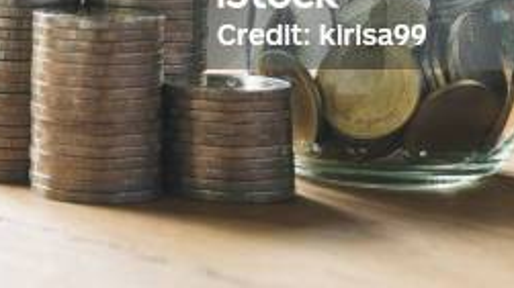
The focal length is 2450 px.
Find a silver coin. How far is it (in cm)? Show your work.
Pixel: (95, 113)
Edges: (31, 111), (156, 115)
Apparent size = sqrt((156 - 31)**2 + (115 - 111)**2) = 125 px
Actual size ~ 2.5 cm
Depth = focal length * actual size / apparent size = 2450 * 2.5 / 125 = 49.0 cm
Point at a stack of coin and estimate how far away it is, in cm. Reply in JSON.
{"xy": [1, 15], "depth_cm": 50.0}
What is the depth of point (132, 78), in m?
0.48
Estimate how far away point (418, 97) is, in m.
0.50
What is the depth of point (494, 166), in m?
0.51
